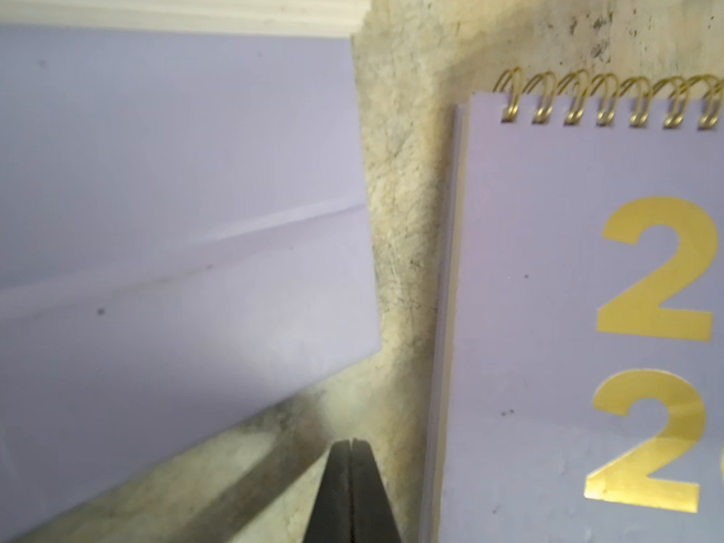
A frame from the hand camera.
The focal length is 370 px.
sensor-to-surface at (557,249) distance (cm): 10.1
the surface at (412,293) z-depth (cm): 11.6
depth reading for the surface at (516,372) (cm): 10.6
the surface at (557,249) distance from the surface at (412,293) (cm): 4.2
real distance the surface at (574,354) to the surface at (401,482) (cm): 6.7
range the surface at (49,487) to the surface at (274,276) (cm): 5.3
